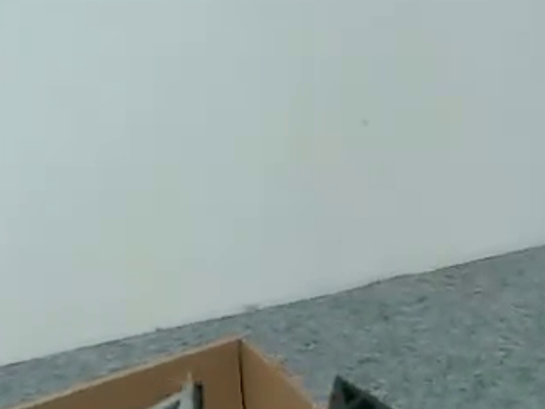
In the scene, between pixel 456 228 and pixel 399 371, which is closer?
pixel 399 371

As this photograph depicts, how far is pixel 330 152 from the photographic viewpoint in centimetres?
64.0

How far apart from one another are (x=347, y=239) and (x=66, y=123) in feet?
0.860

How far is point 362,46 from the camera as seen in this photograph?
605 millimetres

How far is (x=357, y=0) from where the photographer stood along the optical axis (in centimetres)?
58.6

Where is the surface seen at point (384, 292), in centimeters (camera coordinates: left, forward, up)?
(-10.1, 68.0, -7.9)

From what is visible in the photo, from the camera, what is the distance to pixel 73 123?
1.856 feet

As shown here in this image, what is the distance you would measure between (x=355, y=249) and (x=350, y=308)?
0.059m

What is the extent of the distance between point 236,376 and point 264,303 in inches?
6.61

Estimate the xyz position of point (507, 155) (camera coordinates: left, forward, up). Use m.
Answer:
(-0.213, 0.693, 0.044)

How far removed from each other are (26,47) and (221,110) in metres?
0.146

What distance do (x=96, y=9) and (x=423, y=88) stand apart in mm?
268

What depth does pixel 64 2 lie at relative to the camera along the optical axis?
0.530 metres

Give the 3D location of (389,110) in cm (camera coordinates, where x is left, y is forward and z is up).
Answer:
(-9.7, 63.9, 7.8)

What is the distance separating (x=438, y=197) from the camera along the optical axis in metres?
0.691

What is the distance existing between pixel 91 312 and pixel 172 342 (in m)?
0.072

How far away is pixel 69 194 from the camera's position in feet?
1.928

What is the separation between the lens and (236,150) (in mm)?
613

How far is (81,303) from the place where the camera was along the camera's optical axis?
62.7 cm

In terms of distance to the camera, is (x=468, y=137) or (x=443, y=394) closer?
(x=443, y=394)
